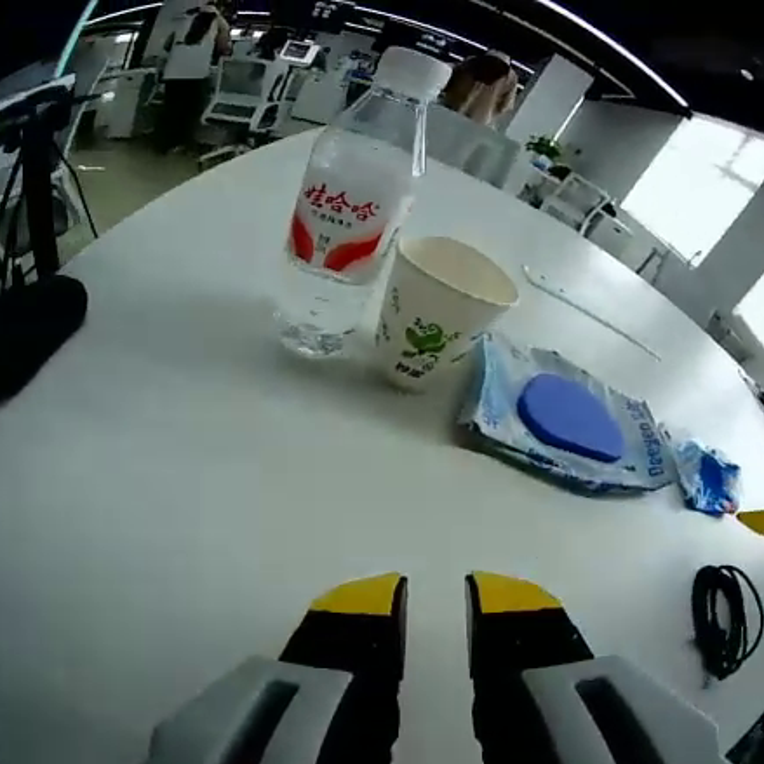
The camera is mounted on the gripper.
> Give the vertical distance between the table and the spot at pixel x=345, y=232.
about 85 millimetres
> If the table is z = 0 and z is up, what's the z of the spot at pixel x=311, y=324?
about 25 millimetres
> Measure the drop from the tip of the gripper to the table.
about 39 millimetres
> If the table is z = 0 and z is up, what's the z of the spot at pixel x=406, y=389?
about 0 millimetres
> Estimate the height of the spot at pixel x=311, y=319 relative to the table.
about 28 millimetres
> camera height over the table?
about 156 millimetres
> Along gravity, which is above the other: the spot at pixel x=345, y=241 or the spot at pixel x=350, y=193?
the spot at pixel x=350, y=193
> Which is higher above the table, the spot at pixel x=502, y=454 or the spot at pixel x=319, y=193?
the spot at pixel x=319, y=193
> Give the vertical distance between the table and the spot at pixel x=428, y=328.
about 51 millimetres
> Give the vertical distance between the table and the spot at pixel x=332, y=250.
about 75 millimetres
